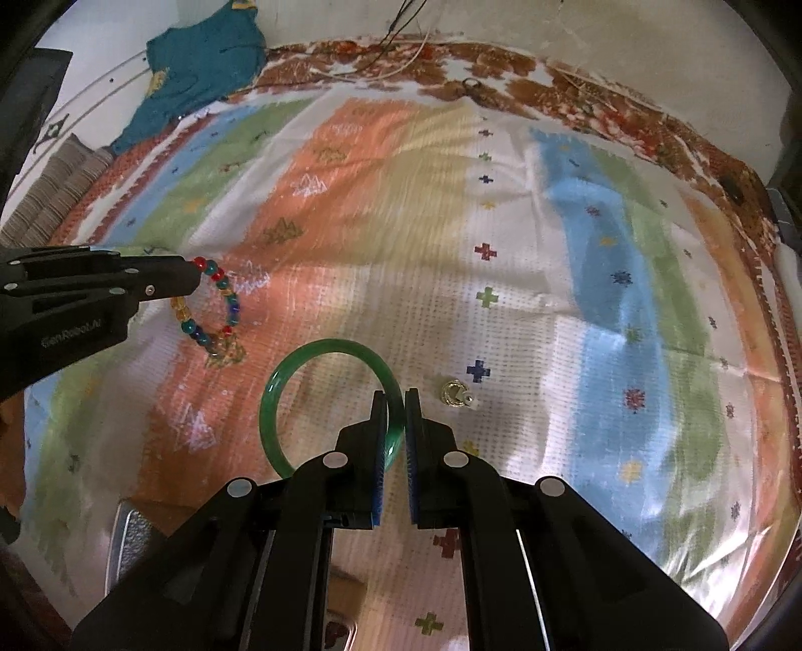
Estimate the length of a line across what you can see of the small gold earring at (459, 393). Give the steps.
Real size ≈ 2.2 cm
Edges: (440, 391), (472, 395)
Size in pixels = √((472 - 440)² + (395 - 391)²) = 32 px
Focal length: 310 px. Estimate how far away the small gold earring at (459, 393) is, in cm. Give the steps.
Depth = focal length × real size / size in pixels = 310 × 2.2 / 32 = 21.3 cm
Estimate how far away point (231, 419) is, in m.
0.189
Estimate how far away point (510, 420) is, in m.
0.189
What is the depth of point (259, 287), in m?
0.232
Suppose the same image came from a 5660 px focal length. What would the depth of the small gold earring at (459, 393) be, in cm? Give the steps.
Depth = focal length × real size / size in pixels = 5660 × 2.2 / 32 = 389.1 cm
